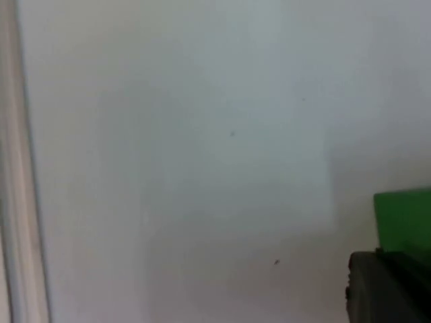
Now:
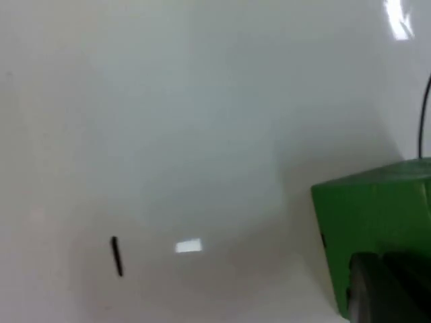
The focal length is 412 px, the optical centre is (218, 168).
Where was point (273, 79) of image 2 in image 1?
out of view
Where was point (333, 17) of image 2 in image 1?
out of view
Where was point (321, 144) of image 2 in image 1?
out of view
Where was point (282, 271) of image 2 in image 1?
out of view
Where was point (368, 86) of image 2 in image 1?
out of view
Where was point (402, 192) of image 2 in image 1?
out of view
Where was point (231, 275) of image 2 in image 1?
out of view
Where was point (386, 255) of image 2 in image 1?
on the gripper
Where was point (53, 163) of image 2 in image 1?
[320, 174]
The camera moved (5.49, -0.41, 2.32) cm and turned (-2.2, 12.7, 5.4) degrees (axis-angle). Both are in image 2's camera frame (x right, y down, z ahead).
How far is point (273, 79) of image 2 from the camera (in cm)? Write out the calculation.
Match in image 1: out of view, so can't triangulate
Depth ≈ 16.4 cm
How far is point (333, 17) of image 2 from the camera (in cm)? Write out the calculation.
Match in image 1: out of view, so can't triangulate
Depth ≈ 17.7 cm
